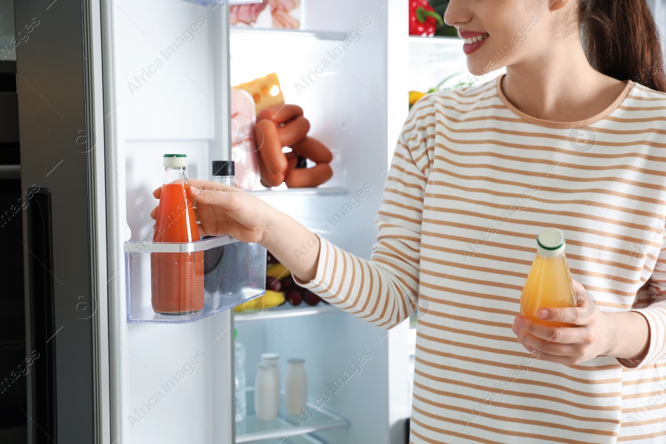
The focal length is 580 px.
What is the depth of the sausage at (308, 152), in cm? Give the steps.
Edge pixels: (297, 142), (331, 160)
True span ≈ 11.5 cm
Span in pixels = √((331 − 297)² + (160 − 142)²) = 38 px
Depth = focal length × true span ÷ span in pixels = 580 × 11.5 ÷ 38 = 175.5 cm
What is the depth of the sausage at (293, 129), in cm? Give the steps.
Edge pixels: (278, 138), (309, 125)
True span ≈ 9.4 cm
Span in pixels = √((309 − 278)² + (138 − 125)²) = 34 px
Depth = focal length × true span ÷ span in pixels = 580 × 9.4 ÷ 34 = 160.4 cm
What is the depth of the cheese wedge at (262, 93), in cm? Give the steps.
Edge pixels: (233, 87), (275, 73)
True span ≈ 12.6 cm
Span in pixels = √((275 − 233)² + (87 − 73)²) = 44 px
Depth = focal length × true span ÷ span in pixels = 580 × 12.6 ÷ 44 = 166.1 cm
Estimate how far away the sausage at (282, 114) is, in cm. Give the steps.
Edge pixels: (257, 114), (303, 114)
True span ≈ 12.9 cm
Span in pixels = 303 − 257 = 46 px
Depth = focal length × true span ÷ span in pixels = 580 × 12.9 ÷ 46 = 162.7 cm
